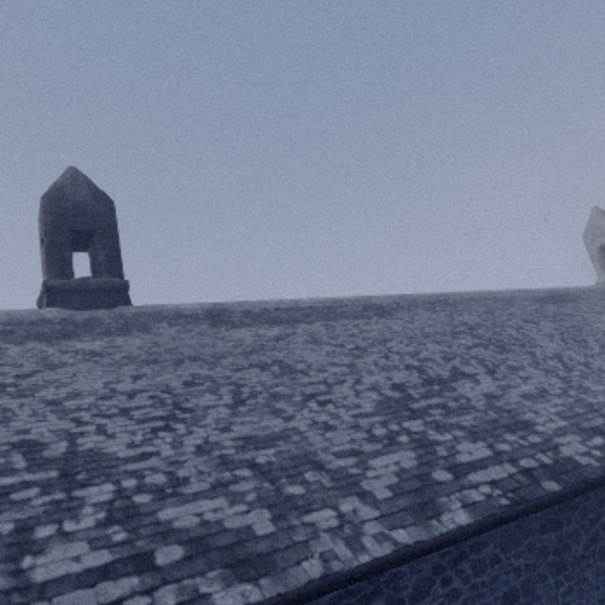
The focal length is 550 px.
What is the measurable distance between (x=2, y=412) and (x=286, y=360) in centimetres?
555

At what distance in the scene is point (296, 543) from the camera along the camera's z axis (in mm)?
7302

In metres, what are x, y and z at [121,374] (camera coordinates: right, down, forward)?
(-3.47, 1.42, 11.23)

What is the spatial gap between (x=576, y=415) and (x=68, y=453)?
997cm

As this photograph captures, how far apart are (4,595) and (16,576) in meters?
0.25

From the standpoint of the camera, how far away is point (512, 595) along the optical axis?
803 cm

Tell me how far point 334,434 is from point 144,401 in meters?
3.48

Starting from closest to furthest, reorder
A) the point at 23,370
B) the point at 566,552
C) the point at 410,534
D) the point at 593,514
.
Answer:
the point at 410,534 → the point at 566,552 → the point at 593,514 → the point at 23,370

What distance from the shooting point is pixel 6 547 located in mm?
6781

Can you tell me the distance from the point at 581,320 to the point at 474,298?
3724 mm

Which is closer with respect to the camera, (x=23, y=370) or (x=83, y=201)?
(x=23, y=370)

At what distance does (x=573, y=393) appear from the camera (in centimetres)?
1269

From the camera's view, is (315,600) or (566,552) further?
(566,552)

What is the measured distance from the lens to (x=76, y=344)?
483 inches

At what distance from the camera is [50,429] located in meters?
9.14

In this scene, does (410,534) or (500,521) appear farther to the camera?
(500,521)

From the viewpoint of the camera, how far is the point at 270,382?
11.6 meters

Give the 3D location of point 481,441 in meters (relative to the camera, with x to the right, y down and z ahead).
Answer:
(3.41, 2.65, 10.17)

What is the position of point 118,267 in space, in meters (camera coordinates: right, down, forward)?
(-4.51, -0.86, 14.33)

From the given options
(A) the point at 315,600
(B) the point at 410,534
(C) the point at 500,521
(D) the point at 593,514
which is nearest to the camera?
(A) the point at 315,600

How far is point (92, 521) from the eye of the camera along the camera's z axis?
7310 mm

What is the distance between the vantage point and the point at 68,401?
10008 mm

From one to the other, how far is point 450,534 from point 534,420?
4507 millimetres
